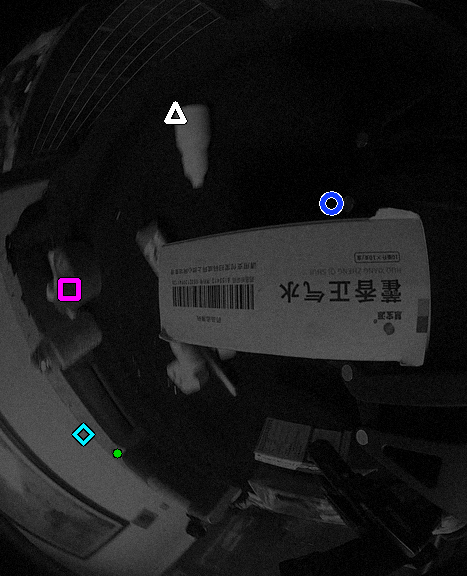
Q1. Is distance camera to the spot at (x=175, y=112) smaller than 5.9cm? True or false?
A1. false

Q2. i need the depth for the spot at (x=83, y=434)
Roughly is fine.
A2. Maybe 107cm.

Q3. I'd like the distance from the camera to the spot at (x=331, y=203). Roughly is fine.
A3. Depth: 12cm.

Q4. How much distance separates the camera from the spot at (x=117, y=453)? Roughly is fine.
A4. About 127cm.

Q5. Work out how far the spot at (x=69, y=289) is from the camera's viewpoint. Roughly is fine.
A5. Its depth is about 29cm.

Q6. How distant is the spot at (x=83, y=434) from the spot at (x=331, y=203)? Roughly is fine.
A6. Just about 201cm.

